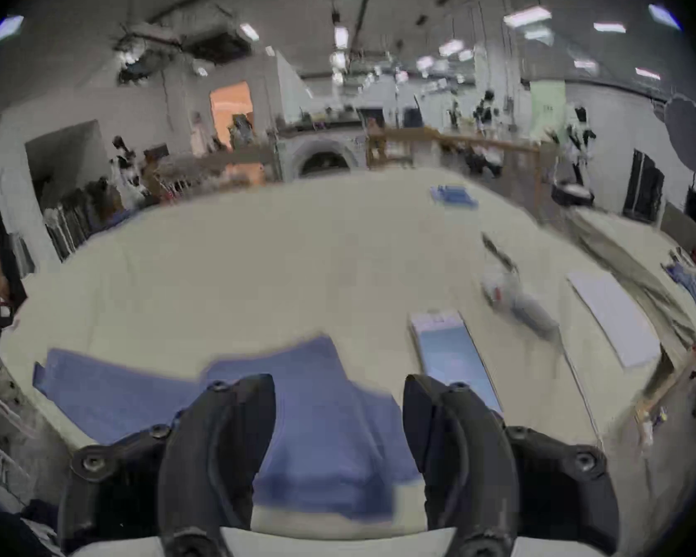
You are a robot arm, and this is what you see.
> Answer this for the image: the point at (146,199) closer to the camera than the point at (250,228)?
No.
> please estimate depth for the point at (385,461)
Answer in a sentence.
The point at (385,461) appears at a camera distance of 17 cm.
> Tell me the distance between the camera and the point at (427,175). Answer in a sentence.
In camera coordinates, the point at (427,175) has a depth of 96 cm.
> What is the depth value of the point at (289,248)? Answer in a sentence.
The distance from the camera to the point at (289,248) comes out to 50 cm.
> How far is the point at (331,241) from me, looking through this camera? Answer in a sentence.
The camera depth at the point at (331,241) is 51 cm.
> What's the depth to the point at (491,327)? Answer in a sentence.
From the viewpoint of this photo, the point at (491,327) is 28 cm away.
